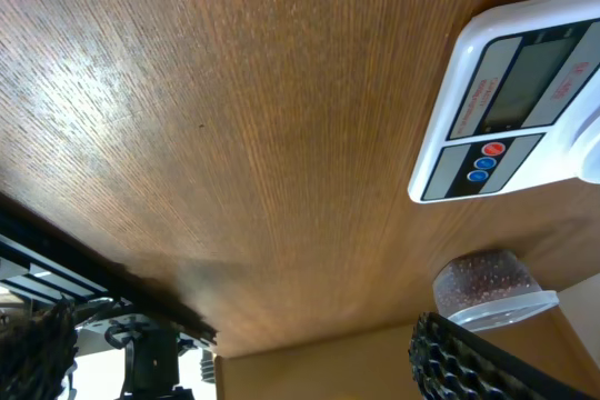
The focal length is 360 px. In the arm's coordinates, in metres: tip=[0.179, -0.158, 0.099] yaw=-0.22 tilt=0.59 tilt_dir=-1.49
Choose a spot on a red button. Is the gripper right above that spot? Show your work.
Red button: pixel (495, 148)
Spot straight below the gripper: (197, 58)
Offset right in the picture ≈ 0.169 m
Offset up in the picture ≈ -0.068 m
Picture right, in the arm's axes = (cos(yaw), sin(yaw)) = (cos(-0.22), sin(-0.22)) = (0.976, -0.218)
Picture up, in the arm's axes = (-sin(yaw), cos(yaw)) = (0.218, 0.976)
Move = offset right * picture right + offset up * picture up = 0.169 * (0.976, -0.218) + (-0.068) * (0.218, 0.976) = (0.150, -0.103) m
Target = tip + move = (0.179, -0.158) + (0.150, -0.103) = (0.329, -0.261) m
Length of the move = sqrt(0.150^2 + (-0.103)^2) = 0.182 m
Lined up (within 0.02 m)? 0.182 >= 0.02, so no
